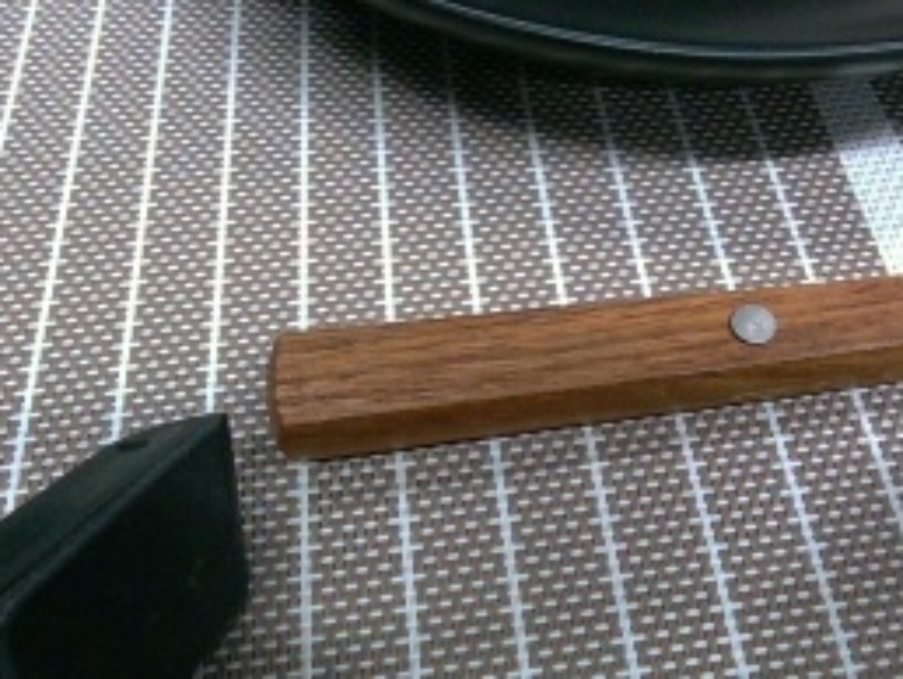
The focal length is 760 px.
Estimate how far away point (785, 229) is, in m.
0.120
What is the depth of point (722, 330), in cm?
9.8
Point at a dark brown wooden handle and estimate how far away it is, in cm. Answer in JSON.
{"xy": [386, 386], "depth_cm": 9.3}
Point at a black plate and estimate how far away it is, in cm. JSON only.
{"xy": [673, 40], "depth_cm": 10.1}
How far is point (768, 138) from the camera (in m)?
0.128
